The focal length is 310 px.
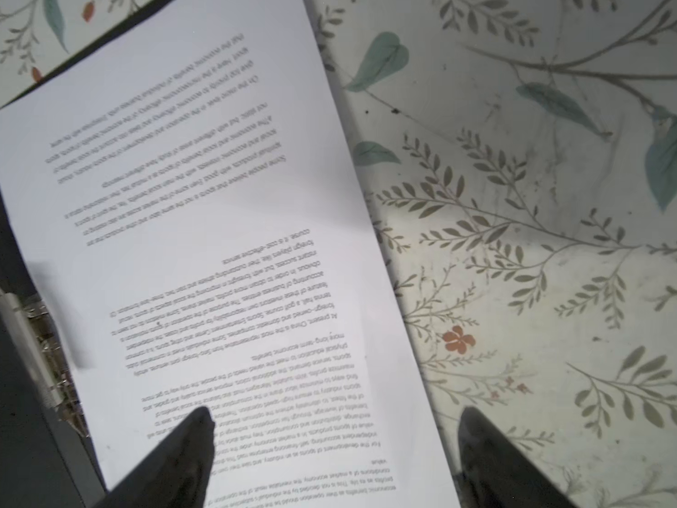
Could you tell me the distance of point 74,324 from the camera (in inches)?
7.85

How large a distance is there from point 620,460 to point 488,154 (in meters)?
0.155

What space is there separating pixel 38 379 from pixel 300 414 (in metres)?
0.157

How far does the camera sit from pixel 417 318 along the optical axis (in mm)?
159

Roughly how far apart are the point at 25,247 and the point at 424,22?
0.868 ft

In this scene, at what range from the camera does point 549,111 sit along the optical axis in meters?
0.133

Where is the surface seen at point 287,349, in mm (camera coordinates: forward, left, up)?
(175, 29, -50)

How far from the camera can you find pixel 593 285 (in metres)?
0.141

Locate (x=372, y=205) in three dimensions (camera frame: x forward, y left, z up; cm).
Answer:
(15.4, -1.7, 2.3)

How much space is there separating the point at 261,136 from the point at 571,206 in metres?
0.150

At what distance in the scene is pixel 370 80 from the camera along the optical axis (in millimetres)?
145

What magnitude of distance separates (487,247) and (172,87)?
180mm

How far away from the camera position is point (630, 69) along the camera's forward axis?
0.125 m

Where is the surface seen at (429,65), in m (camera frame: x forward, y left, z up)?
(0.139, -0.042, 0.080)

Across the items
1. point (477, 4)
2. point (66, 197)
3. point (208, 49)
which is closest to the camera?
point (477, 4)

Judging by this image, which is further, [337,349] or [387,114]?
[337,349]

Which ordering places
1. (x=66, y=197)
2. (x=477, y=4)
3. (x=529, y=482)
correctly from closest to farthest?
(x=529, y=482), (x=477, y=4), (x=66, y=197)

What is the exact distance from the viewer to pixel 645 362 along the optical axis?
142 mm

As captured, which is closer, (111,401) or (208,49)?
(208,49)

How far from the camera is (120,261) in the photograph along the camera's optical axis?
0.610ft

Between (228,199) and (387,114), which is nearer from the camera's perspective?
(387,114)

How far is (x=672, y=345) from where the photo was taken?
5.45 inches

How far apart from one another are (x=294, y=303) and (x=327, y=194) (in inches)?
2.31
